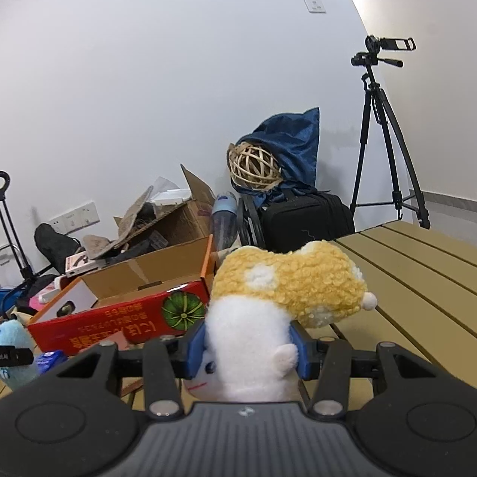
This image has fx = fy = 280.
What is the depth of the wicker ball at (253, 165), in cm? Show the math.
True span ≈ 15.4 cm
Edges: (248, 188), (259, 145)
Apparent span = √((259 − 248)² + (188 − 145)²) = 44 px
Distance = focal length × true span / apparent span = 280 × 15.4 / 44 = 98.0 cm
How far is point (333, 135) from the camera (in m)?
1.079
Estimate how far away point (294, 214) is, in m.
0.730
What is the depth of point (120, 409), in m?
0.052
